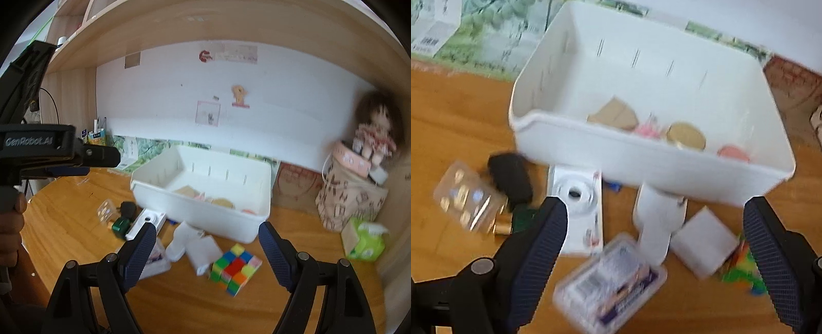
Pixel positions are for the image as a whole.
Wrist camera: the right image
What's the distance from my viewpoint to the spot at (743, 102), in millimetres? roughly 455 mm
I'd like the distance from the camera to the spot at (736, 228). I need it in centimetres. roughly 35.6 cm
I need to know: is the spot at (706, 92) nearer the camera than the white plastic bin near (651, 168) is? no
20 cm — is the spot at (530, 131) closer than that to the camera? no
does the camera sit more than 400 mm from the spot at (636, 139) no
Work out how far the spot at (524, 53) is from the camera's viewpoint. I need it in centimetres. roughly 44.7 cm
